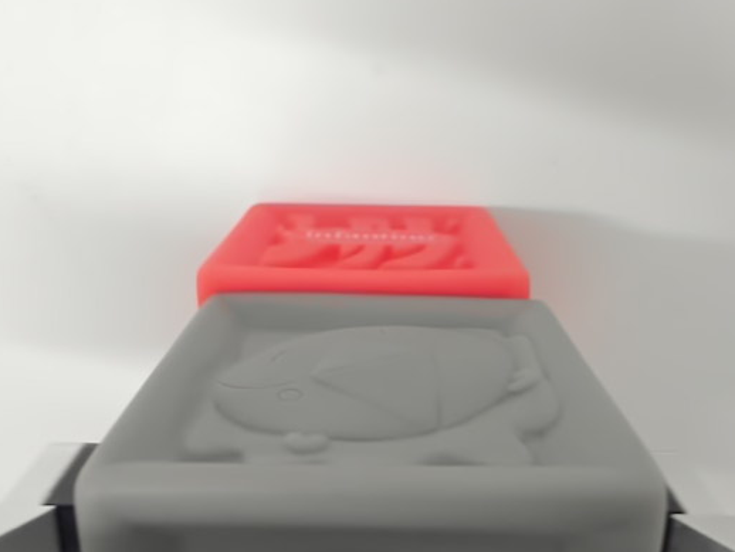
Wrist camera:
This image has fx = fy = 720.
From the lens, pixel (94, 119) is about 6.5 in away.
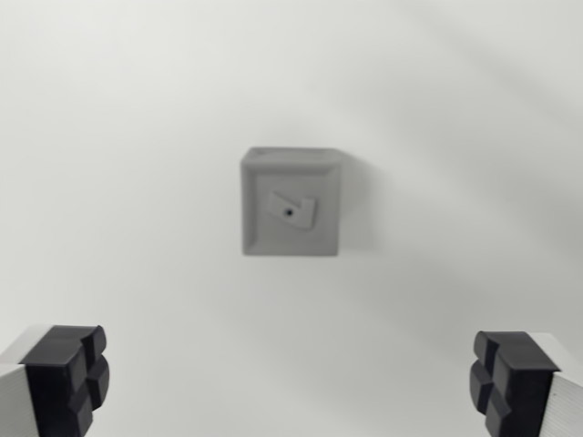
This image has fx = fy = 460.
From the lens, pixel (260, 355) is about 13.0 in away.
